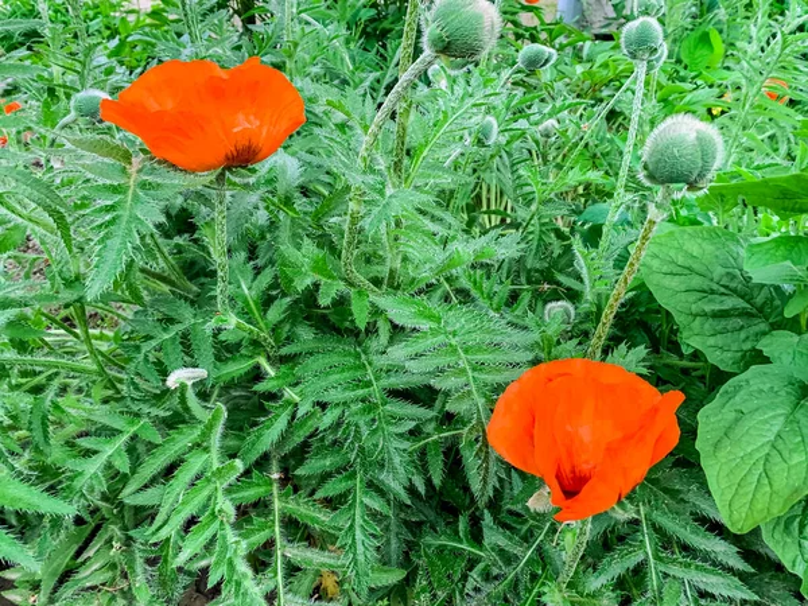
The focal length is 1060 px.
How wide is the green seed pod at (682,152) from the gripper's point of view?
The real-world width of the green seed pod at (682,152) is close to 3.4 cm.

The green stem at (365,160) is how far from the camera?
The green stem at (365,160) has a depth from the camera of 52.1 cm.

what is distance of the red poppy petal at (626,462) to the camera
Relative to the camera, the red poppy petal at (626,462) sits at a depth of 43.1 cm.

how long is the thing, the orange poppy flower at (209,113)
Judging from the image, the orange poppy flower at (209,113) is about 9.4 cm long.

